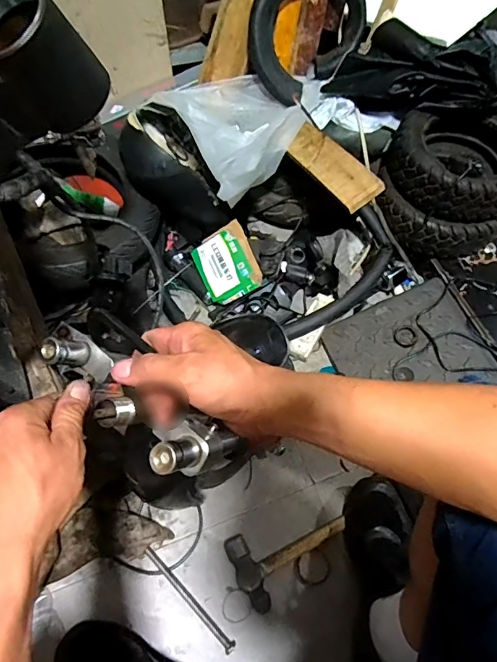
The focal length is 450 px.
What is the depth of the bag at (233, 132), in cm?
85.2
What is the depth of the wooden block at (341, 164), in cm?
79.7
